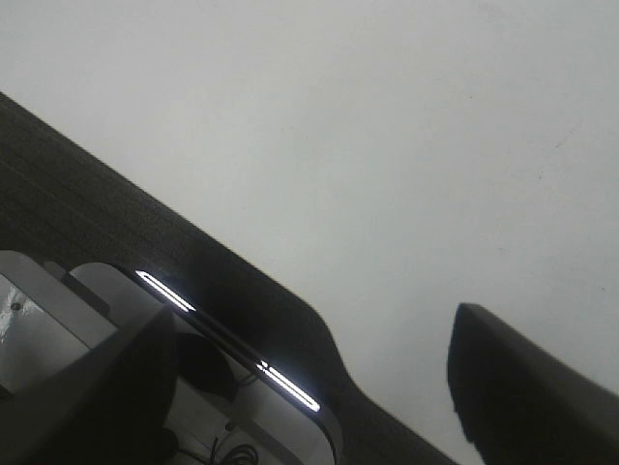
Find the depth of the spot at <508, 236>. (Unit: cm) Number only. 28.7
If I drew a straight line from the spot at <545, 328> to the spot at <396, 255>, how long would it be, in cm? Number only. 9.2
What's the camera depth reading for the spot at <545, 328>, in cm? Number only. 27.5
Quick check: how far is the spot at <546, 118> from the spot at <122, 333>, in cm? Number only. 28.0
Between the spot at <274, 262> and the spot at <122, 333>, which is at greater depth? spot at <274, 262>
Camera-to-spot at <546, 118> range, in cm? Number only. 29.5
